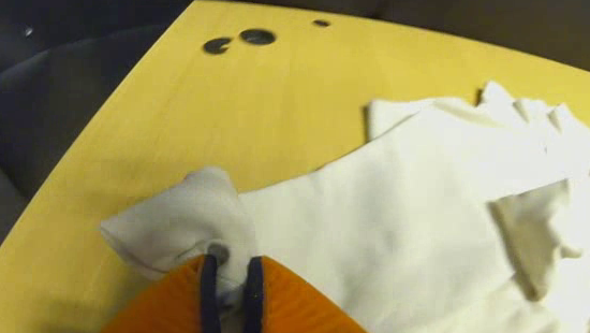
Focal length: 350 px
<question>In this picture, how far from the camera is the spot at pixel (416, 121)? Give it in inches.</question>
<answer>14.4 inches</answer>
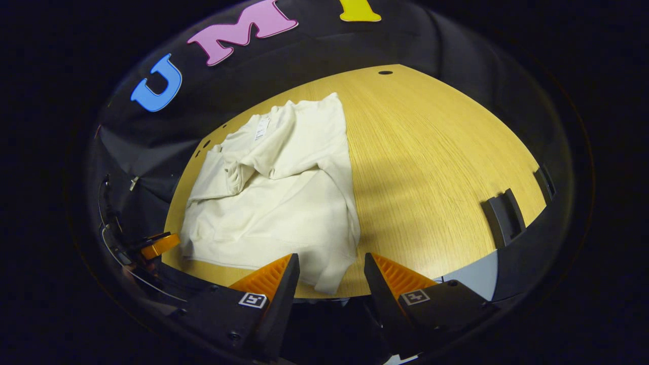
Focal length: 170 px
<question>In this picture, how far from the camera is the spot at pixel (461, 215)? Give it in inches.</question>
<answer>5.7 inches</answer>
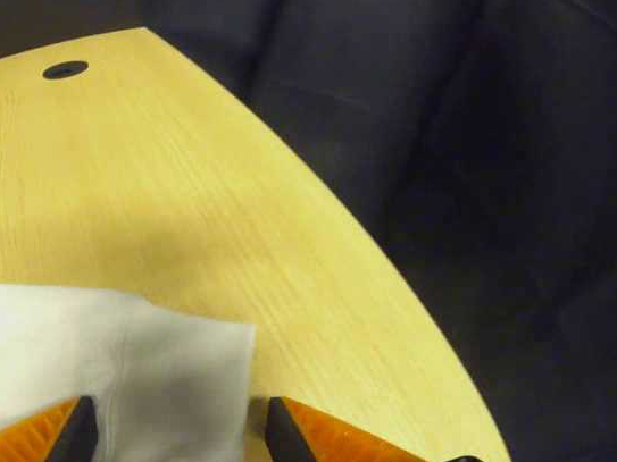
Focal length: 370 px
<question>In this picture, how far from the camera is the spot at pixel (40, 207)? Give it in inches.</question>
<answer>6.9 inches</answer>
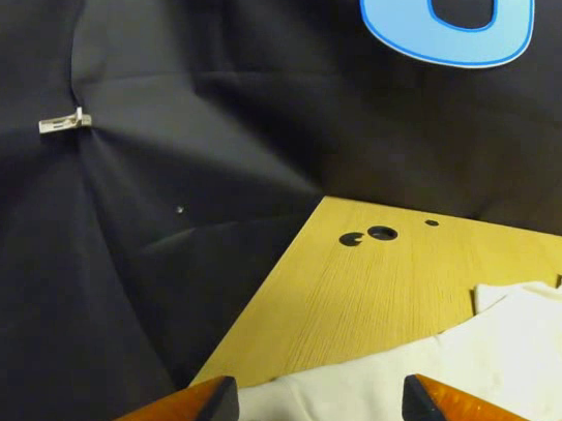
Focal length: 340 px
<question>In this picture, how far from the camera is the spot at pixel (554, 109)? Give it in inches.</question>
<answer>16.5 inches</answer>
